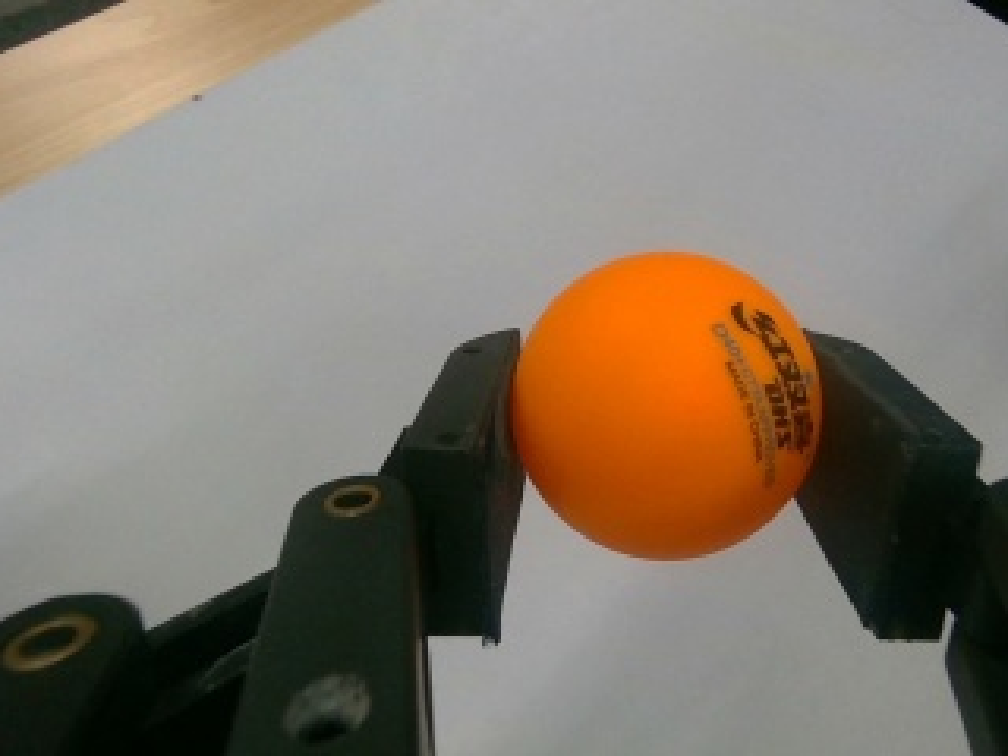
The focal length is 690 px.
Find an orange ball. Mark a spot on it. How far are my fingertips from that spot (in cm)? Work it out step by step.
Where the fingertips would meet: pixel (646, 390), depth ~ 11.2 cm
Orange ball: pixel (666, 395), depth ~ 8.2 cm
Ahead = object depth - fingertip depth = 8.2 - 11.2 = -3.0 cm
Right of the fingertips ~ 0.0 cm
Down from the fingertips ~ 0.0 cm
Distance = sqrt(ahead**2 + right**2 + down**2) = sqrt((-3.0)**2 + 0.0**2 + 0.0**2) = 3.0 cm
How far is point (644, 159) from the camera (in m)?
0.333
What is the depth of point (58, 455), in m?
0.236
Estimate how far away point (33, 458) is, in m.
0.234
